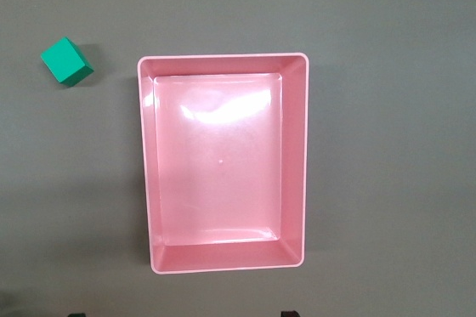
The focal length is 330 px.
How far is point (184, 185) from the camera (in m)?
0.585
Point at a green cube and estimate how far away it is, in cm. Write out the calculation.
Pixel: (66, 63)
Endpoints: (53, 73), (81, 52)
Apparent size = √((81 - 53)² + (73 - 52)²) = 35 px
Actual size ≈ 5.2 cm
Depth = focal length · actual size / apparent size = 330 · 5.2 / 35 = 49.0 cm
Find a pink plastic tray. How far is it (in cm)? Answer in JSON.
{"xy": [225, 116], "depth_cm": 56.3}
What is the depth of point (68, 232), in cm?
59.4
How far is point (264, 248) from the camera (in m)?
0.582
